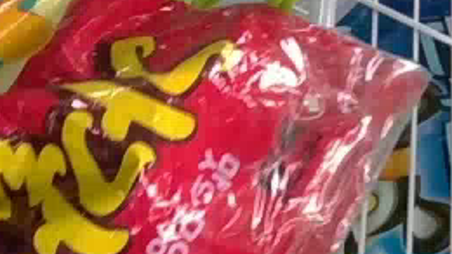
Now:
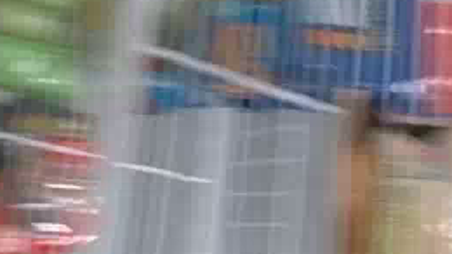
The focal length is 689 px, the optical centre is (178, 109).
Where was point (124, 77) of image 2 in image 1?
out of view
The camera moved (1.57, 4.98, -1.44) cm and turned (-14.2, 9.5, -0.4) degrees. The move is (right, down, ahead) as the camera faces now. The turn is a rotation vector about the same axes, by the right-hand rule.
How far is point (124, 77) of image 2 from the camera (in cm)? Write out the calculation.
In image 1: out of view, so can't triangulate
Estimated depth ≈ 26.0 cm
